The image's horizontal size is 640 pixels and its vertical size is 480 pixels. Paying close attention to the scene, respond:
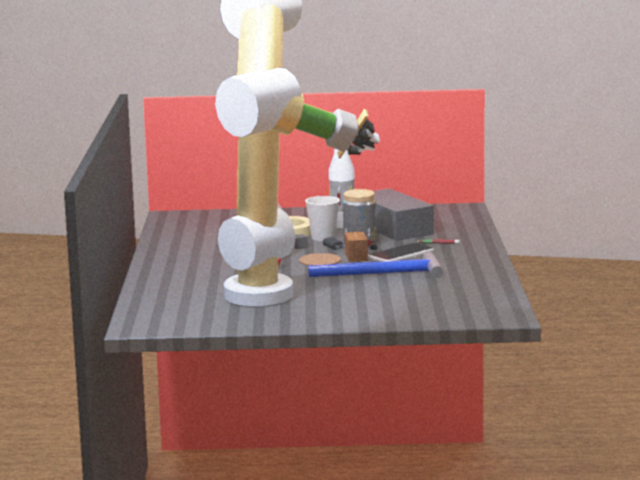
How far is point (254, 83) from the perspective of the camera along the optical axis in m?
2.944

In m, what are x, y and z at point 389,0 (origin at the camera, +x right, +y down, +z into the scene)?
(0.254, -0.876, 6.011)

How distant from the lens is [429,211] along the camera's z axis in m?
3.829

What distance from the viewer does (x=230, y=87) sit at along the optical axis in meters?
2.964

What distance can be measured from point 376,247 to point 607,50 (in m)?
2.422

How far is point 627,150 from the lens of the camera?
19.526ft

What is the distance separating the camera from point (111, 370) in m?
3.586

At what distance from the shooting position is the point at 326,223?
149.69 inches

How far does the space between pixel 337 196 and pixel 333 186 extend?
2.6 centimetres

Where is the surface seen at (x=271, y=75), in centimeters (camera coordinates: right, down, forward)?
(-8.8, -29.9, 298.9)

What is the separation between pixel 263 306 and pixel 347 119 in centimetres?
49.4

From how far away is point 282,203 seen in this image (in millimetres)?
4237

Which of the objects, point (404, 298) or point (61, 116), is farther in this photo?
point (61, 116)

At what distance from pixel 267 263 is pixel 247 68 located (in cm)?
49.2

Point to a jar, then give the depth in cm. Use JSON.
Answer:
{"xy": [360, 214], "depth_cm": 371.9}

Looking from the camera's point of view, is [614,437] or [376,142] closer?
[376,142]

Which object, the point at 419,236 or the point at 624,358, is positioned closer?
the point at 419,236

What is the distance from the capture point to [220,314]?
3.304m

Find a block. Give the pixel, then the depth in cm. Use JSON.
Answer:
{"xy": [356, 246], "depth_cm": 363.9}
